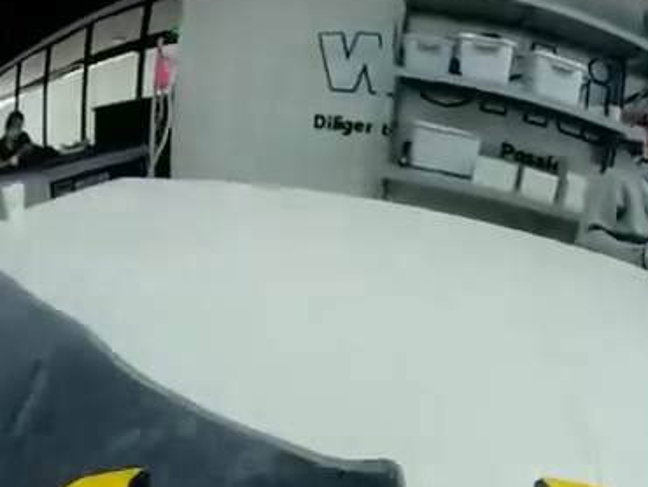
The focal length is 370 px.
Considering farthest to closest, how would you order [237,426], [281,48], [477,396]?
1. [281,48]
2. [477,396]
3. [237,426]

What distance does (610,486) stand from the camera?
0.515 feet

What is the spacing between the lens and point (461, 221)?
80.9 cm

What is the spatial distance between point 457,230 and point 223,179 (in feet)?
7.89

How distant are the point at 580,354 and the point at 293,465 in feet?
1.08

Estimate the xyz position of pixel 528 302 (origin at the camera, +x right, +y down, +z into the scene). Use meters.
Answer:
(0.268, 0.067, 0.430)

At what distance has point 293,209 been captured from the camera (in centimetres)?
75.2

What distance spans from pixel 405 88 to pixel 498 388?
2391 millimetres

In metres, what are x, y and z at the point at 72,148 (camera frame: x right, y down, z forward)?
(-2.230, -0.977, 2.719)

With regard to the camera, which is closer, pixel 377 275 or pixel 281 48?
pixel 377 275

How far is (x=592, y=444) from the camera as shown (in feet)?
0.65

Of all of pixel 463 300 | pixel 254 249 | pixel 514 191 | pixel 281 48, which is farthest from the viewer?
pixel 281 48

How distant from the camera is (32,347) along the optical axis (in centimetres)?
25.3

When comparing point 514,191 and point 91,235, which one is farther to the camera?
point 514,191

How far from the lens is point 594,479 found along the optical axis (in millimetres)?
166

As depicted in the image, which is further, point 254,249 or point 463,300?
point 254,249

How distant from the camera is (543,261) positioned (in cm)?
60.9

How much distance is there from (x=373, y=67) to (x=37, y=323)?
251.8cm

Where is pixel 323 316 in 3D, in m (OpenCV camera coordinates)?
(-0.001, 0.071, 0.356)

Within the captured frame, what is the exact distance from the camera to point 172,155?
2814mm

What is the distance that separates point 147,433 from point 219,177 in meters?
2.80

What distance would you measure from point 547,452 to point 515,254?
481 mm

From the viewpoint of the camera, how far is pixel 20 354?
0.24m
